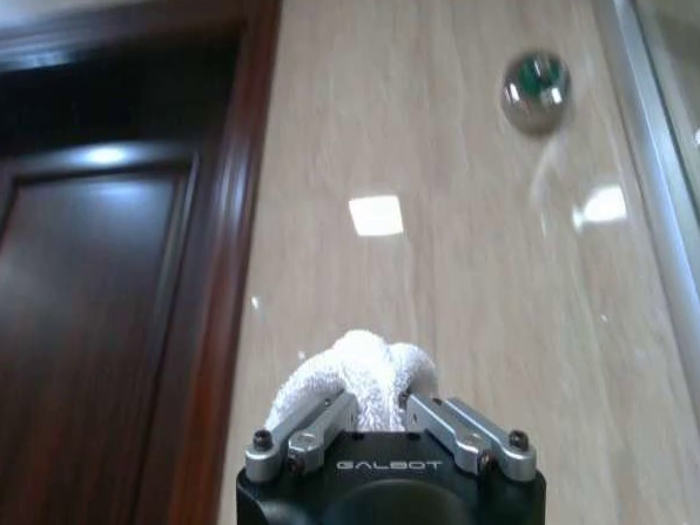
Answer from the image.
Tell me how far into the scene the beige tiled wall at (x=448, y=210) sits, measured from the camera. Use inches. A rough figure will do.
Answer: 20
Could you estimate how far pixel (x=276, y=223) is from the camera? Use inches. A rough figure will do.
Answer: 22
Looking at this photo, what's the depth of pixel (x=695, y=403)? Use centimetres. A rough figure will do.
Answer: 39
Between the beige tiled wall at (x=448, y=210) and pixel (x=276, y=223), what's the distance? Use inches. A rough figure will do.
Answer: 10
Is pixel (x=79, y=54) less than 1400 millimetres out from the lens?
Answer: yes
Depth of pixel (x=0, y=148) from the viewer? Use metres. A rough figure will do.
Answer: 0.82
